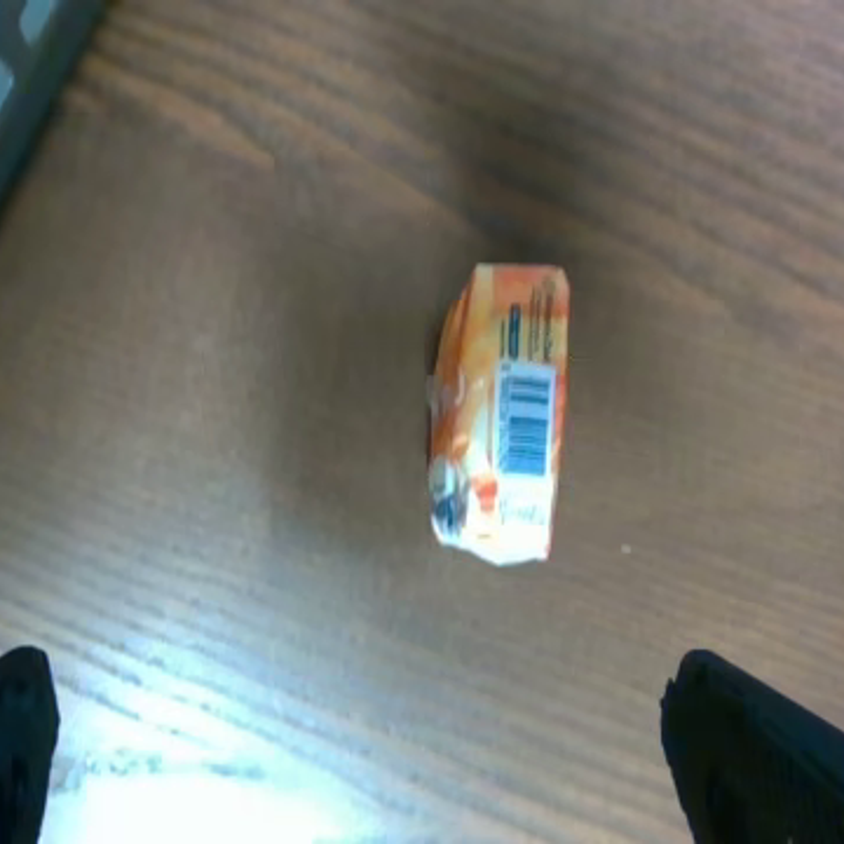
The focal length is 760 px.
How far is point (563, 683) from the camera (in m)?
0.242
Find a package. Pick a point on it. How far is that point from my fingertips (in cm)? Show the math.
Where the fingertips would meet: pixel (345, 692), depth ≈ 9.5 cm
Package: pixel (498, 390), depth ≈ 19.4 cm
Forward = object depth - fingertip depth = 19.4 - 9.5 = 9.9 cm
Right of the fingertips ≈ 3.8 cm
Down from the fingertips ≈ -4.2 cm
Distance = sqrt(forward^2 + right^2 + down^2) = sqrt(9.9^2 + 3.8^2 + (-4.2)^2) = 11.4 cm
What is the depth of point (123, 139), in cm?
25.3
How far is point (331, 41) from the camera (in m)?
0.259
